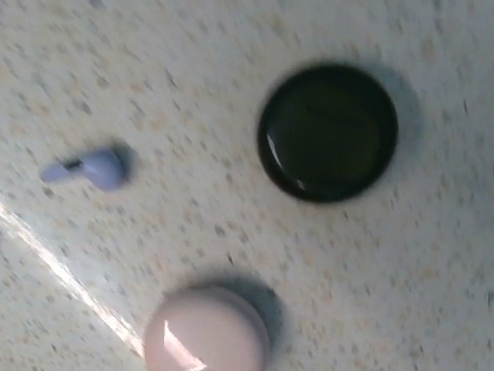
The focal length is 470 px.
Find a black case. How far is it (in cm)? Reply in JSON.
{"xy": [327, 132], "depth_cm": 15.5}
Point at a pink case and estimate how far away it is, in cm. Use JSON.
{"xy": [208, 347], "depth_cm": 17.4}
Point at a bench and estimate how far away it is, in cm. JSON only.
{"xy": [477, 291], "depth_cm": 18.3}
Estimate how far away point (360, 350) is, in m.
0.19
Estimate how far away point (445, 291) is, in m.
0.18
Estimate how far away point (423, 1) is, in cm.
16.3
